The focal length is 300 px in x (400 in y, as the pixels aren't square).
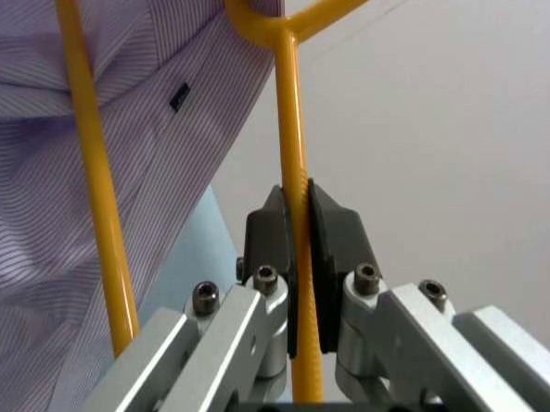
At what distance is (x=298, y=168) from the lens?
0.142 m

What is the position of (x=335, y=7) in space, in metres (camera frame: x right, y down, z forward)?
(0.030, -0.075, 0.152)

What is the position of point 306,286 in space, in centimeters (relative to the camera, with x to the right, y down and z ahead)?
(1.3, 2.6, 12.9)

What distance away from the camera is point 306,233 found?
13.5cm

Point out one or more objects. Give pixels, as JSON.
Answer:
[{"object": "yellow hanger", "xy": [289, 124]}]

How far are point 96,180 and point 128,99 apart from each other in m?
0.049

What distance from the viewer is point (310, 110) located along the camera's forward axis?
23.83 inches

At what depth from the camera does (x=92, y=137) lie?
157mm

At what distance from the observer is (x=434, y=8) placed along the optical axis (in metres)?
0.604

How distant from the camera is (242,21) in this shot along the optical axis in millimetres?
154

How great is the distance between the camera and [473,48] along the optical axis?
600 mm

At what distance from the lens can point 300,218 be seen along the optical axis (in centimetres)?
13.8
